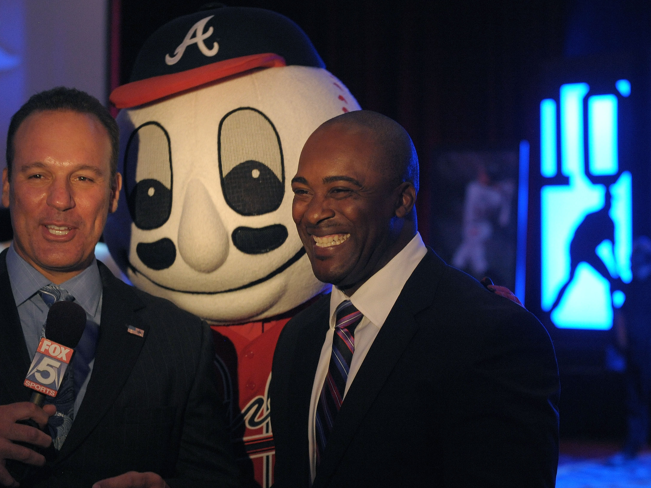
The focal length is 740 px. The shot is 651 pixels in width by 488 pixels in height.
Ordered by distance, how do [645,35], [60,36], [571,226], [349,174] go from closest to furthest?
[349,174], [60,36], [571,226], [645,35]

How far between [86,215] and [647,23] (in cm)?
770

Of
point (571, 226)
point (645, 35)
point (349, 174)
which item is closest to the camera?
point (349, 174)

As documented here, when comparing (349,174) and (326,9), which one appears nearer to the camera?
(349,174)

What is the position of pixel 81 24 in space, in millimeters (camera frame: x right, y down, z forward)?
(-1730, -1561, 5241)

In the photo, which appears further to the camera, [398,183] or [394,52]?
[394,52]

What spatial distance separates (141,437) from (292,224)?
809 millimetres

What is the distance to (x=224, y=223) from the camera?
216 centimetres

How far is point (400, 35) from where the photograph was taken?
8.73 m

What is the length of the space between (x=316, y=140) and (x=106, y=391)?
72cm

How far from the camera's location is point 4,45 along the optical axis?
5338mm

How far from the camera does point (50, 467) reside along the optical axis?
1.52 meters

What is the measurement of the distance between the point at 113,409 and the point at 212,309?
0.65 metres

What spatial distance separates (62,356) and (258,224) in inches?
37.1

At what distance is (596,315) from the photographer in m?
6.50

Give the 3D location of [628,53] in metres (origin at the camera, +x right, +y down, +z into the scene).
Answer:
(2.57, -1.62, 6.28)

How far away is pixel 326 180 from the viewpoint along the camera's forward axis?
5.40 feet

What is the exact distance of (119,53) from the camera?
846 centimetres

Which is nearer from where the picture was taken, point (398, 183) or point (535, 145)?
point (398, 183)

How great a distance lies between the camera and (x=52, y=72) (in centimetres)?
532

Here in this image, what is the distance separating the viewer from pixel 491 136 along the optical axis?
338 inches

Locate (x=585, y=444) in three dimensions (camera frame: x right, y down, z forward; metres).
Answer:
(2.48, 1.92, 7.03)

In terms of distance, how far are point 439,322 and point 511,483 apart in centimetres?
34
